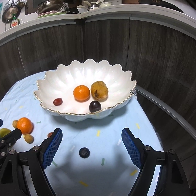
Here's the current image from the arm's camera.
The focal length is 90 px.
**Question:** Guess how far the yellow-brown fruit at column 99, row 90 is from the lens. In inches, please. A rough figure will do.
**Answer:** 9 inches

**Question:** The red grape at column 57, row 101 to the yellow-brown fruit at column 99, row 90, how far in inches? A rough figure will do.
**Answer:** 5 inches

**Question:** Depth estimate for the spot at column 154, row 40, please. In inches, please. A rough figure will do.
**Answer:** 10 inches

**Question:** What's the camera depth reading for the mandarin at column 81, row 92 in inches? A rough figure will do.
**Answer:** 10 inches

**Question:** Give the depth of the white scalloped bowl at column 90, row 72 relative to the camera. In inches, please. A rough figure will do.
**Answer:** 14 inches

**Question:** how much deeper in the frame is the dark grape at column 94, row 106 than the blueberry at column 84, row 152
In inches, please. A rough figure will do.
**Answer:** 3 inches

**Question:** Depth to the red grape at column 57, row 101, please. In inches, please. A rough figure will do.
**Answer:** 9 inches

